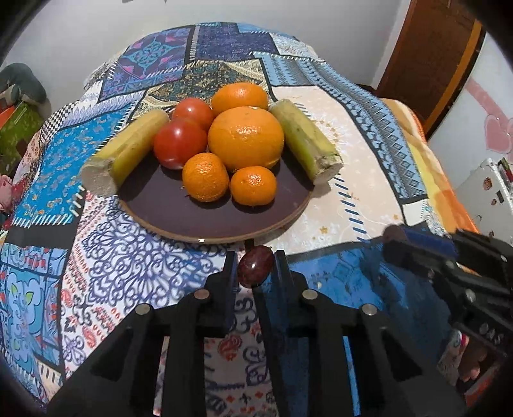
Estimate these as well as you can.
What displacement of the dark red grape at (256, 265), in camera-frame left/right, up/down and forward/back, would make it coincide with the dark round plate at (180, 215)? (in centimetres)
5.8 centimeters to the left, then 2.9 centimeters up, then 2.7 centimeters forward.
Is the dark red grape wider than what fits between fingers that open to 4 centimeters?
No.
